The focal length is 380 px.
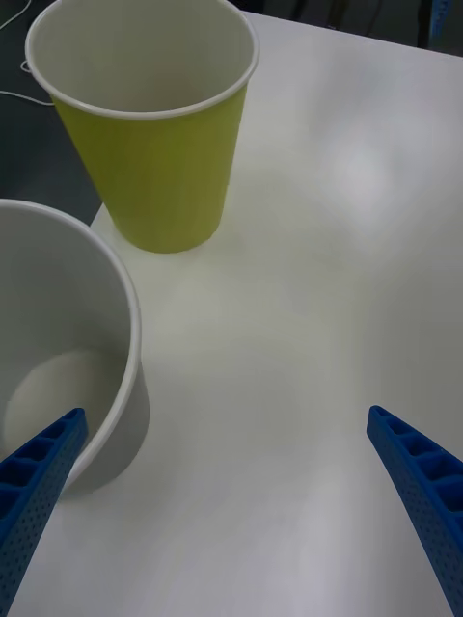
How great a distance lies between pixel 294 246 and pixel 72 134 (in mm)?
314

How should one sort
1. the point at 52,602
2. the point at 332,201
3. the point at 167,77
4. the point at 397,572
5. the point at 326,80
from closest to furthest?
the point at 52,602 < the point at 397,572 < the point at 167,77 < the point at 332,201 < the point at 326,80

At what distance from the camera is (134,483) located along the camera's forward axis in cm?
39.4

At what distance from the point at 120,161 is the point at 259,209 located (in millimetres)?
263

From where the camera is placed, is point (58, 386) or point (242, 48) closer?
point (242, 48)

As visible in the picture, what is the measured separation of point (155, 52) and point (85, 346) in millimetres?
352

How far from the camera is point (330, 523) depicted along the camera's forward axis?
0.388 m

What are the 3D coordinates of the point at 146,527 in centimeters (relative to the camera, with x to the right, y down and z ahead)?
(-8.4, 21.8, 37.7)

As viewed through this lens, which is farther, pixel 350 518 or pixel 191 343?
pixel 191 343

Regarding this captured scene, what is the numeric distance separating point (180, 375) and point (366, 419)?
0.222 meters

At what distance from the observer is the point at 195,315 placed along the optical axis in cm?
48.3

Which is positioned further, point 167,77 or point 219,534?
point 167,77

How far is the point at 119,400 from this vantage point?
0.667ft

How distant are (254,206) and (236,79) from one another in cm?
20.4

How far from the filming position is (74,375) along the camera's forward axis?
43.5cm

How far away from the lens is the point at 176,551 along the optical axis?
36.9 cm

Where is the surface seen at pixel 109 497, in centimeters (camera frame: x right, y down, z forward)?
(-12.4, 19.3, 38.6)

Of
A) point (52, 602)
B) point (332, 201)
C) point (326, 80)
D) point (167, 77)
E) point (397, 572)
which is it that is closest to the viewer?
point (52, 602)

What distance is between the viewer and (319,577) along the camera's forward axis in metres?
0.367

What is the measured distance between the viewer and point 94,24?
395 millimetres

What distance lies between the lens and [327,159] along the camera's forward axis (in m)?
0.622

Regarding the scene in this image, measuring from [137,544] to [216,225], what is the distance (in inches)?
15.38

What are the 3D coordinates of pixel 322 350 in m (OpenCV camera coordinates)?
(0.115, 0.050, 0.473)
